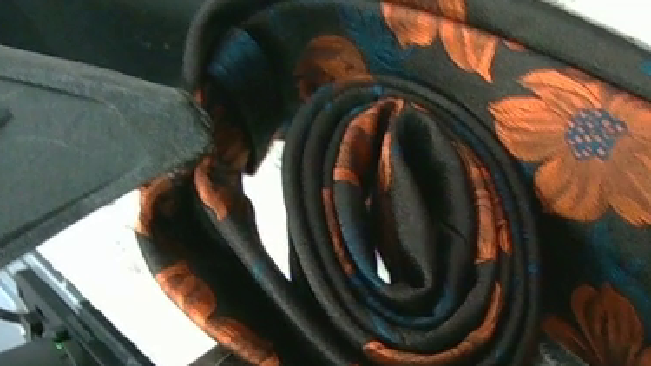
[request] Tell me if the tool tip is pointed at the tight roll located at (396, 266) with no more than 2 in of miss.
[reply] Yes.
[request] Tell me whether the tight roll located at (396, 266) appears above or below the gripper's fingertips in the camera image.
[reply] Above.
